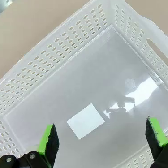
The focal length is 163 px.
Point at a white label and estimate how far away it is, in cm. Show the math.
Location: (84, 120)
Endpoints: (78, 112), (92, 131)
Size in the image = sqrt((92 - 78)^2 + (131 - 112)^2) = 24 px
Real size: about 3.5 cm
Depth = focal length * real size / size in the image = 163 * 3.5 / 24 = 23.8 cm
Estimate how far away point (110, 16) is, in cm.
22.7
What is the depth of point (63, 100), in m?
0.251
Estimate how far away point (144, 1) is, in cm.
25.0
